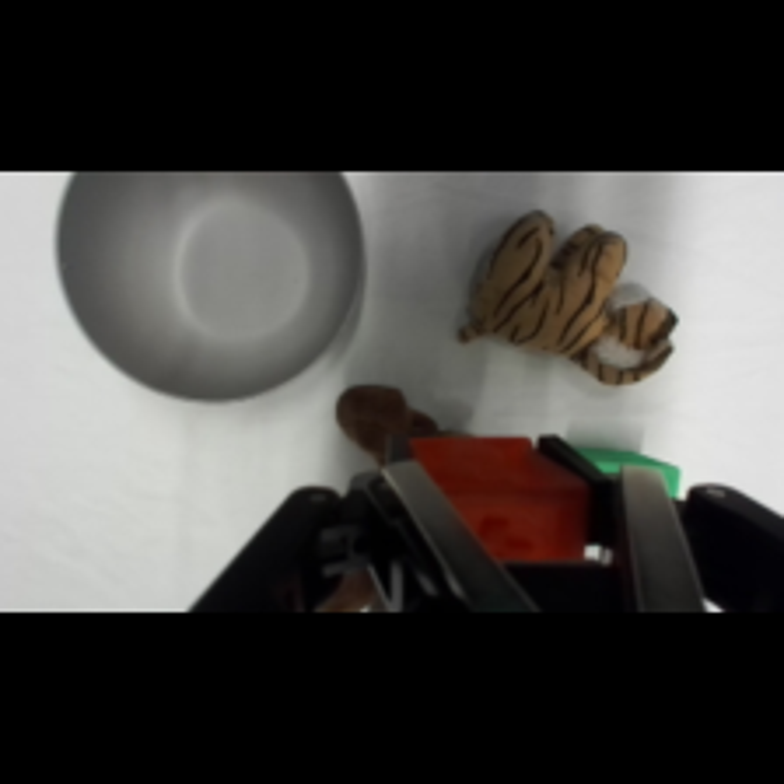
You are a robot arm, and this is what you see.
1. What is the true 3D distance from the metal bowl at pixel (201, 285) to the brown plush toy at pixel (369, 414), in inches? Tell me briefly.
Estimated: 6.3 inches.
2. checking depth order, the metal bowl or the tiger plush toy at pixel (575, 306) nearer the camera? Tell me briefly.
The tiger plush toy.
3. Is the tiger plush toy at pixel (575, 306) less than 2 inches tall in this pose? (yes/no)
No
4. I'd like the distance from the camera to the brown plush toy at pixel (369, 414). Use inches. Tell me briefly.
9.7 inches from the camera.
